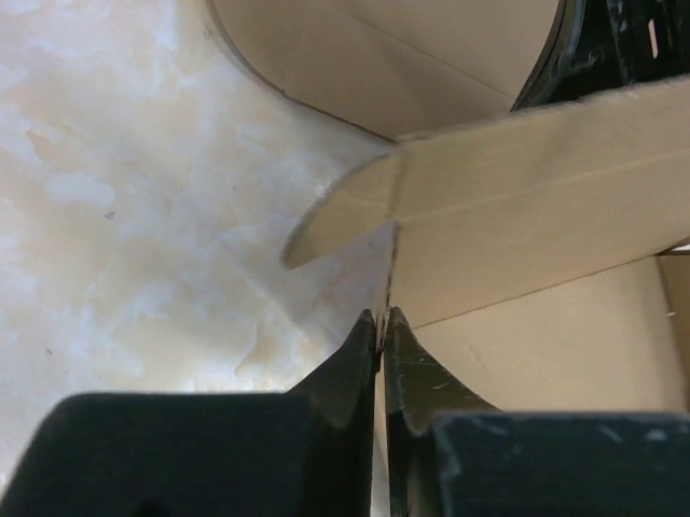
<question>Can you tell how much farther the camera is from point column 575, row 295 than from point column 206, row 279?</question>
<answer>2.4 inches</answer>
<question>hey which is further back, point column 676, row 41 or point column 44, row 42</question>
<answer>Point column 44, row 42</answer>
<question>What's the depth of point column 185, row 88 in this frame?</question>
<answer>9.1 inches</answer>
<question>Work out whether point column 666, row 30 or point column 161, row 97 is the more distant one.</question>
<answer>Point column 161, row 97</answer>
